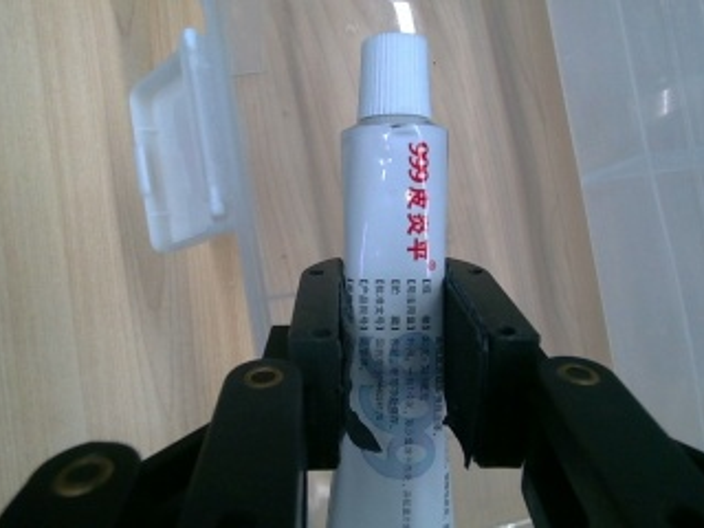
which is deeper pixel x=610, y=386 or pixel x=383, y=496 -> pixel x=383, y=496
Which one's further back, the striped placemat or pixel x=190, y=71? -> no striped placemat in view
Q: distance between pixel x=181, y=177 and pixel x=509, y=359? -> 15.1 centimetres
